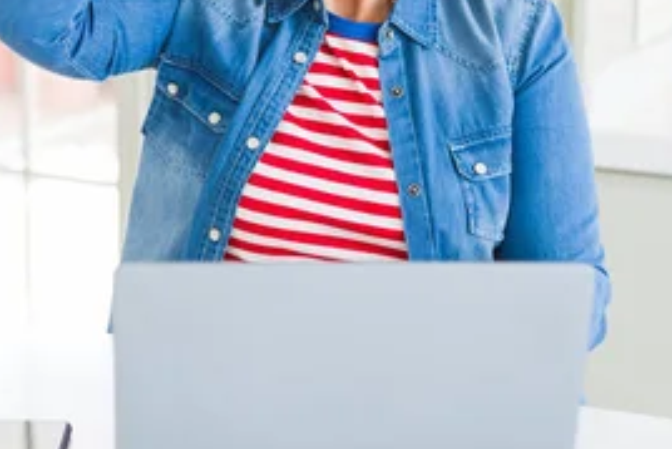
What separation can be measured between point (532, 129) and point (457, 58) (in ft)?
0.33

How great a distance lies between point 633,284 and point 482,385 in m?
1.47

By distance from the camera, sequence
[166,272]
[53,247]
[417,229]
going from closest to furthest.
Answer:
[166,272]
[417,229]
[53,247]

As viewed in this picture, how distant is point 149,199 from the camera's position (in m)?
1.98

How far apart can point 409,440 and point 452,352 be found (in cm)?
8

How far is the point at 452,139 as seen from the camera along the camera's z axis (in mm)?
1911

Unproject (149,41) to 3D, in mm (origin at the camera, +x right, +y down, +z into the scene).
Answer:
(-188, -184, 1963)

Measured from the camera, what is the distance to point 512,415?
4.86 feet

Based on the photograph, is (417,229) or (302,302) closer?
(302,302)

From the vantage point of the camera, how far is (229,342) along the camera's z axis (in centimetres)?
144

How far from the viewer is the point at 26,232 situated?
3.65 m

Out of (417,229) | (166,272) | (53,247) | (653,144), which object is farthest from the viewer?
(53,247)

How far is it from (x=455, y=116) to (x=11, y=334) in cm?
48

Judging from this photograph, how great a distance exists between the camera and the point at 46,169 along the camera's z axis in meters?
3.58

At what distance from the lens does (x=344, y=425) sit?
1473mm

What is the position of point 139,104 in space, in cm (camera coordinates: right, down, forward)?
(-34, -20, 332)

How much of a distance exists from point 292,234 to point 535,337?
0.49m

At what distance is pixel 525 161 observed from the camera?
1930 millimetres

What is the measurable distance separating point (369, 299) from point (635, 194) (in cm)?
149

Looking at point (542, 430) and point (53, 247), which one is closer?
point (542, 430)

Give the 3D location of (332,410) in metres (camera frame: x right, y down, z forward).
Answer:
(0.00, 0.14, 1.47)

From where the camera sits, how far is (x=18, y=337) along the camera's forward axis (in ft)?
6.27

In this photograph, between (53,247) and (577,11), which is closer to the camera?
(577,11)
